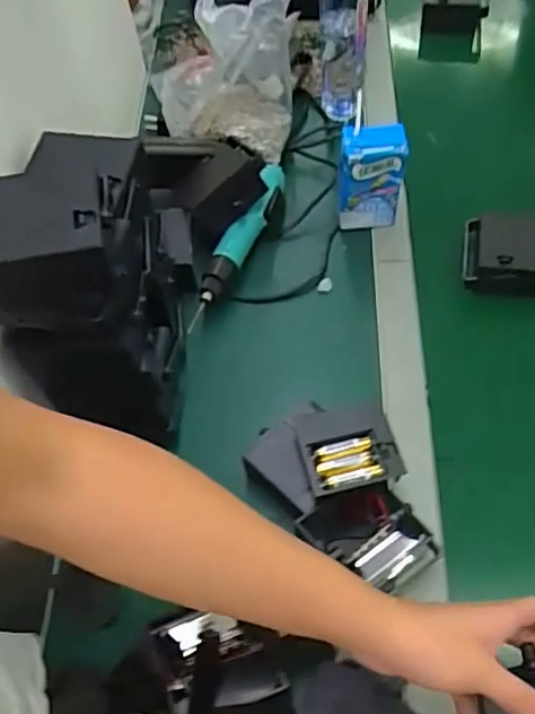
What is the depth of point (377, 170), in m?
0.690
